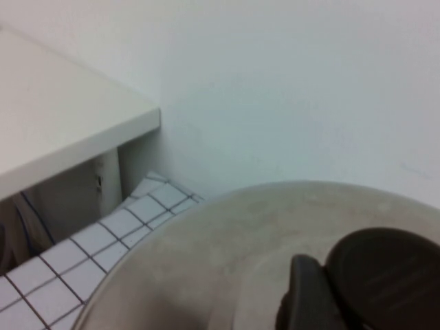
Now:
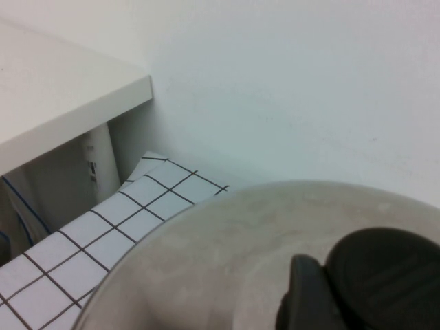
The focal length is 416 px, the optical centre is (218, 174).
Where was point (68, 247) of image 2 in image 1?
[77, 253]
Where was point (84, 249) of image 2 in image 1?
[92, 257]
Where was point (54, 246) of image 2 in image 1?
[65, 252]
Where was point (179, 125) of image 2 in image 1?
[181, 152]
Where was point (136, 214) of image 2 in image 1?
[138, 230]
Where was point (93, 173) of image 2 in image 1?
[99, 185]
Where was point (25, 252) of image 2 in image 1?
[40, 255]
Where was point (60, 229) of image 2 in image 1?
[71, 237]
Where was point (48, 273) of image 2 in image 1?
[60, 275]
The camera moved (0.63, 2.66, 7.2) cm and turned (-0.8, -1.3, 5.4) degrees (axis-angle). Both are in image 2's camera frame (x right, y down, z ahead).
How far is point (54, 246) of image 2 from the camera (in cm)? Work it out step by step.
Same point in image 1: (65, 252)
Lens distortion: small
Without the rotation = (65, 252) rotated by (0.8, 1.3, -5.4) degrees = (84, 259)
Parallax in x = 84 - 54 = 30 px
Pixels from centre = 84 - 218 = -134 px
Depth = (focal length * move right - pixels from centre * move ahead) / parallax = (416 * 0.63 - (-134) * 7.2) / 30 = (262.08 - (-964.8)) / 30 = 1226.88 / 30 = 40.9 cm
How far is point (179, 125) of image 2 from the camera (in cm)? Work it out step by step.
Same point in image 1: (181, 152)
Lens distortion: small
Without the rotation = (181, 152) rotated by (0.8, 1.3, -5.4) degrees = (188, 149)
Parallax in y = 149 - 125 = 24 px
Pixels from centre = 149 - 174 = -25 px
Depth = (focal length * move down - pixels from centre * move ahead) / parallax = (416 * 2.66 - (-25) * 7.2) / 24 = (1106.56 - (-180)) / 24 = 1286.56 / 24 = 53.6 cm
